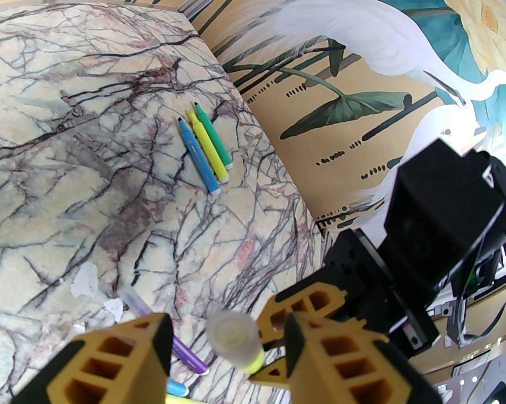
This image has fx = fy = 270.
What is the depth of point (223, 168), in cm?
39.2
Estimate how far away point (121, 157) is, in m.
0.27
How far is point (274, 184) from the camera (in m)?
0.55
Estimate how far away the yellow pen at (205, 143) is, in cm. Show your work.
True size ≈ 12.4 cm
Edge pixels: (189, 111), (226, 182)
Apparent size = √((226 − 189)² + (182 − 111)²) = 80 px
Distance from the camera = focal length × true size ÷ apparent size = 270 × 12.4 ÷ 80 = 41.9 cm
